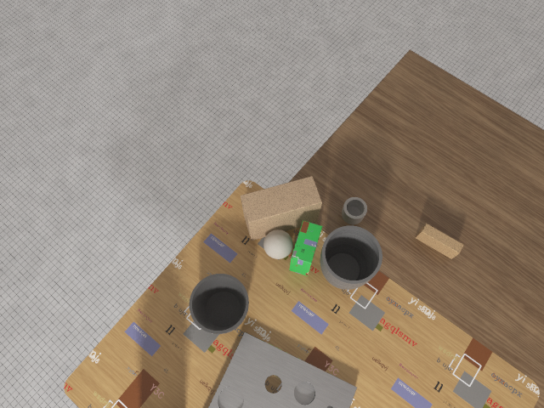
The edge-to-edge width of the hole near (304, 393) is 1 inch.
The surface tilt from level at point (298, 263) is 89°.
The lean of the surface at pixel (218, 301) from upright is 90°.
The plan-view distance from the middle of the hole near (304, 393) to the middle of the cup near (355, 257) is 6 inches.
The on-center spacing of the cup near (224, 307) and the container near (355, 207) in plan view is 9 inches.
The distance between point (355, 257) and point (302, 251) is 4 inches.
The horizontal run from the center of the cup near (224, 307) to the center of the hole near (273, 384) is 4 inches.
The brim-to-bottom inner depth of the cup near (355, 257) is 3 inches.
